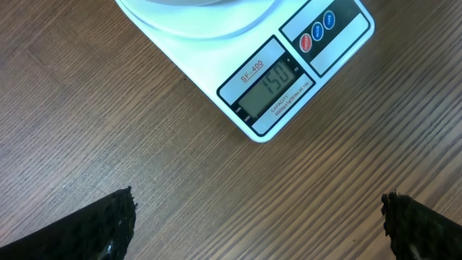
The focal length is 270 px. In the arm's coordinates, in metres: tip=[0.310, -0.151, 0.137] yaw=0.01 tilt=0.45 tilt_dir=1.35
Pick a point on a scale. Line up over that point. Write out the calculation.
Scale: pixel (274, 43)
Where the gripper would land: (247, 145)
Error right in the picture ≈ 0.021 m
Error up in the picture ≈ 0.087 m
Picture right, in the arm's axes = (cos(yaw), sin(yaw)) = (cos(0.01), sin(0.01)) = (1.000, 0.010)
Picture up, in the arm's axes = (-sin(yaw), cos(yaw)) = (-0.010, 1.000)
Move = error right × picture right + error up × picture up = 0.021 × (1.000, 0.010) + 0.087 × (-0.010, 1.000) = (0.020, 0.087) m
New position = tip + move = (0.310, -0.151) + (0.020, 0.087) = (0.330, -0.064) m
Length of the move = √(0.020² + 0.087²) = 0.089 m
Lined up already (within 0.02 m)? 0.089 ≥ 0.02, so no
